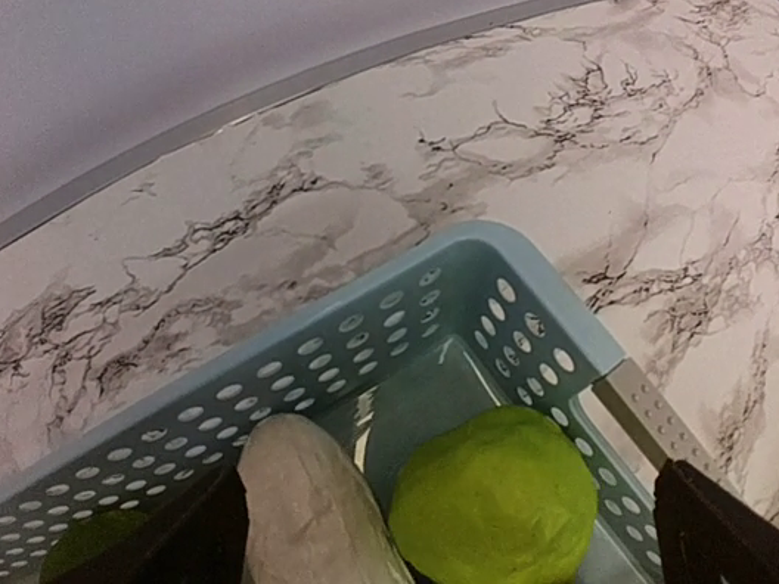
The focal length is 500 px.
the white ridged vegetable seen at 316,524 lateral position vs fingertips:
0.042 metres to the left
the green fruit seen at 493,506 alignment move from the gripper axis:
0.013 metres to the right / 0.039 metres down
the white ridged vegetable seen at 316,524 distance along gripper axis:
0.025 metres
